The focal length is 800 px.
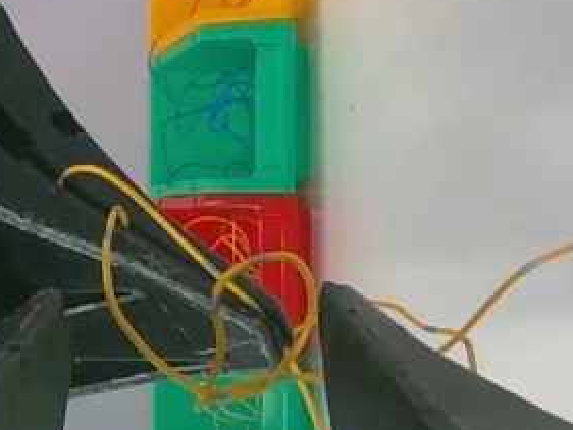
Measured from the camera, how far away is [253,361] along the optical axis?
0.18 m

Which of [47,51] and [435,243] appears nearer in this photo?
[435,243]

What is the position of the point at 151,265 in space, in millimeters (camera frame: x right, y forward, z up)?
(-31, 182, -12)

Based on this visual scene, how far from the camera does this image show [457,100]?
0.44 m

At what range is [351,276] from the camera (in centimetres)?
53.9

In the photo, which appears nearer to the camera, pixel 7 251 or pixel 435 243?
pixel 7 251

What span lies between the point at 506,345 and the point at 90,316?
266mm

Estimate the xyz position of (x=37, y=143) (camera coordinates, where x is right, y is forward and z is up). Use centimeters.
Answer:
(-6.3, 19.5, 1.8)

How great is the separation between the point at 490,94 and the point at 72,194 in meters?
0.28

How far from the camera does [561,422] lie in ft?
0.29

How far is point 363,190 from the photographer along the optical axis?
0.53m

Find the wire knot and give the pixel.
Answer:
(251, 378)

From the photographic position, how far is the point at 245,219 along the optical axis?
565 mm

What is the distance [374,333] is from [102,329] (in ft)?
0.31

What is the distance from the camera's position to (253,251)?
57.1cm

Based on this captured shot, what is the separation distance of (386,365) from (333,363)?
34 mm

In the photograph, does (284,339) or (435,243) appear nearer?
(284,339)

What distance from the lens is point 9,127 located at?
7.71 inches
